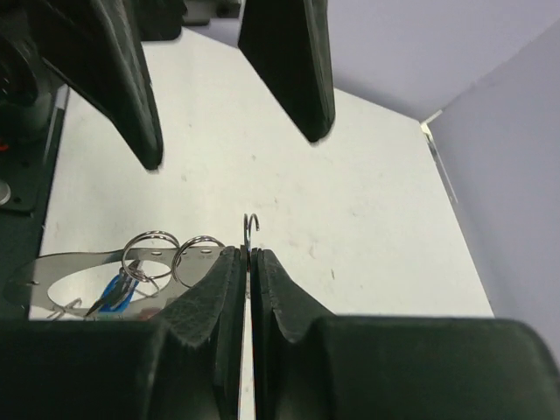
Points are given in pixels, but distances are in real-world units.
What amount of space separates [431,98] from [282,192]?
1.658 ft

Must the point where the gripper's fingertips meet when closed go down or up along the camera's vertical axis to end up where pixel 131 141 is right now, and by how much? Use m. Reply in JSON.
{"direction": "up", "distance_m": 0.038}

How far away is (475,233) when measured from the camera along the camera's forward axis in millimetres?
786

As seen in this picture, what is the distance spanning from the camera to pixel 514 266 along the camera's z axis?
718mm

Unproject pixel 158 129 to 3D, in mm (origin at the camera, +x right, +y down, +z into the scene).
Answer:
(-35, -23, 106)

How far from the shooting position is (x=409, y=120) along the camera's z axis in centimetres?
86.6

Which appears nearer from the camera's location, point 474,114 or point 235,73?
point 235,73

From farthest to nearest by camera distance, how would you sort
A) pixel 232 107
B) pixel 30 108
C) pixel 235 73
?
pixel 235 73 > pixel 232 107 > pixel 30 108

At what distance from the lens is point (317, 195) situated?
1.883 feet

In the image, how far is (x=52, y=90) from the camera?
0.291 m

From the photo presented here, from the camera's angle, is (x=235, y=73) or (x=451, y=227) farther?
(x=451, y=227)

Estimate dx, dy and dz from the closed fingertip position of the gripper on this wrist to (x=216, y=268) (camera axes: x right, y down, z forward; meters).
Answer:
(-0.007, 0.000, -0.032)

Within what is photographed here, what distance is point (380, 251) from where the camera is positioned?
59.3 cm

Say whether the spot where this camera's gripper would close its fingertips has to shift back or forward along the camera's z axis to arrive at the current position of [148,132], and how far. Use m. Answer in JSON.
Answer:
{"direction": "back", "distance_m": 0.045}

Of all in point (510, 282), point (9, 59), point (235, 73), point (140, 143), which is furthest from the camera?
point (510, 282)

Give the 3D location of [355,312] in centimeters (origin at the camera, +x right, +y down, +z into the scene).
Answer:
(9.8, 13.5, 50.6)

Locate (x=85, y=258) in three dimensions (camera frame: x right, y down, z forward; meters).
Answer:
(-0.183, 0.046, 0.345)

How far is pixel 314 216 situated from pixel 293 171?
0.247 ft

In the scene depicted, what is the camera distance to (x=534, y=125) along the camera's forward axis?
28.30 inches

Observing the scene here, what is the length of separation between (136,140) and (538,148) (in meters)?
0.791

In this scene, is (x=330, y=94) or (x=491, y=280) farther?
(x=491, y=280)

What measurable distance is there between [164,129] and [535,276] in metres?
0.663

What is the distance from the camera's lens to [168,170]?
44.6 cm

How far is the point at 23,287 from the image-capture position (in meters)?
0.305

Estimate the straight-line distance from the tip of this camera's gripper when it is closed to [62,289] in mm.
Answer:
255

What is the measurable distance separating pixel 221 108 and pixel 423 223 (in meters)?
0.413

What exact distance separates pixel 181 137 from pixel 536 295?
0.647 metres
